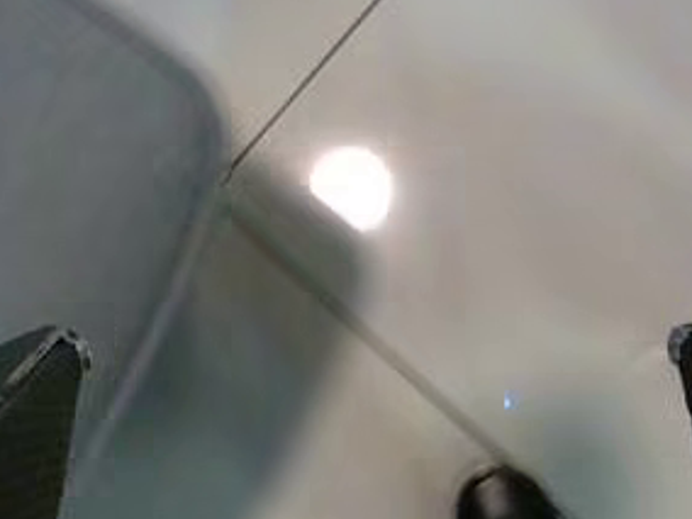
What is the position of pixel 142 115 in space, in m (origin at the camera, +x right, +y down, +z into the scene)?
(-0.069, -0.048, 0.333)

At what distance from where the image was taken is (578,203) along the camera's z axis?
67.6cm

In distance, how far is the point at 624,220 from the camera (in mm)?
671

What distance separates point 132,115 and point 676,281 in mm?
443

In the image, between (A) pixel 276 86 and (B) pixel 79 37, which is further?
(A) pixel 276 86

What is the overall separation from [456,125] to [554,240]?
0.342ft

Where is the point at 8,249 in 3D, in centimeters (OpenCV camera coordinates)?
(-11.0, -0.3, 32.0)

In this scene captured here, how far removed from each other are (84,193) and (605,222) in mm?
433

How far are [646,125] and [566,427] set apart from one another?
21.1 cm

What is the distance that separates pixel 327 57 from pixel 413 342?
0.214 meters

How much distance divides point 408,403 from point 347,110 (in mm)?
210

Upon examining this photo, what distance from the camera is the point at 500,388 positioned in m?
0.667

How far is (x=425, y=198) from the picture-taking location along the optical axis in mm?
690

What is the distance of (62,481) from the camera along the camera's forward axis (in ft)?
0.349

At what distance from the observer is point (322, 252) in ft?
2.278

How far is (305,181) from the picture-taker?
2.309 feet

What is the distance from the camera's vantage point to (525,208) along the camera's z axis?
0.681 m

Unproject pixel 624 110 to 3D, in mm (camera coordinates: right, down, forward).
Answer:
(189, -101, 681)

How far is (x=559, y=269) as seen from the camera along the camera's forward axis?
67.2 cm

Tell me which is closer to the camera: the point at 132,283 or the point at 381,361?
the point at 132,283
